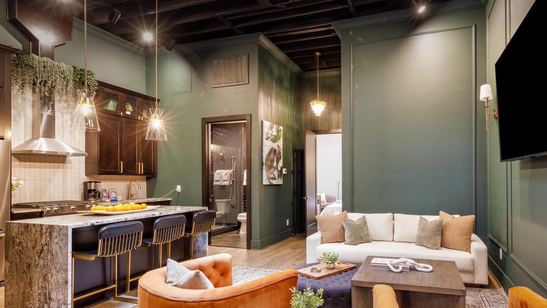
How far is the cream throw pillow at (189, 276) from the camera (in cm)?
180.5
